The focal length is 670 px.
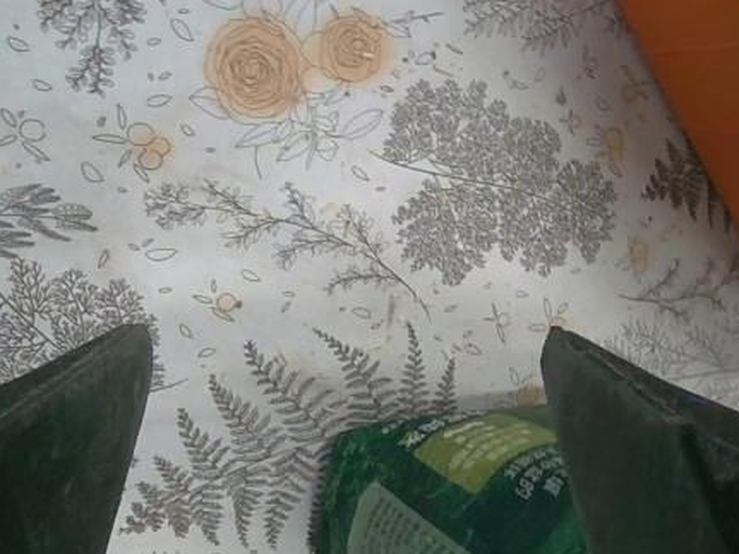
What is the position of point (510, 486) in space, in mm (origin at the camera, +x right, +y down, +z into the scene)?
(46, 69, 223)

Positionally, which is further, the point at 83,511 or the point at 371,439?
the point at 371,439

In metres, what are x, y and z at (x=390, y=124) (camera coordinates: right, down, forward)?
(0.009, -0.065, 0.285)

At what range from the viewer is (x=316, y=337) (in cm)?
28.5

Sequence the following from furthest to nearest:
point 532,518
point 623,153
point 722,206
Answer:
point 722,206, point 623,153, point 532,518

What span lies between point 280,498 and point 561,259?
172 millimetres

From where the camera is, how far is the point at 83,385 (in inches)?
4.47

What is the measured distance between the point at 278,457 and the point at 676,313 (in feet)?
0.736

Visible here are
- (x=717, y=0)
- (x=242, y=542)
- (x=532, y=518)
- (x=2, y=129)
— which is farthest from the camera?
(x=242, y=542)

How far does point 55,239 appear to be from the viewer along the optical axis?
0.241 m

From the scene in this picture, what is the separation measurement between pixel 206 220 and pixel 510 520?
154 mm

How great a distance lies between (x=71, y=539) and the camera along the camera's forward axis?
10.9 centimetres

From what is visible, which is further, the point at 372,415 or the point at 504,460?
the point at 372,415

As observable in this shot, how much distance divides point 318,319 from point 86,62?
0.133 metres

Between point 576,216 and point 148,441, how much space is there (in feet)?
0.723

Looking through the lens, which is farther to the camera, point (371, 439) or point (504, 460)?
point (371, 439)

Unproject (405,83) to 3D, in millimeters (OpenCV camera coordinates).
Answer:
(15, -82, 285)

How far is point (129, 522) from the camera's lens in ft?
0.873

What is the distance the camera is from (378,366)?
29.9 centimetres

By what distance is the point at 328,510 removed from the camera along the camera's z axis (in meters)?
0.282

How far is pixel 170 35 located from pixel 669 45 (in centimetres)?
21.5

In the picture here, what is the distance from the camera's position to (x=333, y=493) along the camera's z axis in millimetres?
279

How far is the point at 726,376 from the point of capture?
385 millimetres
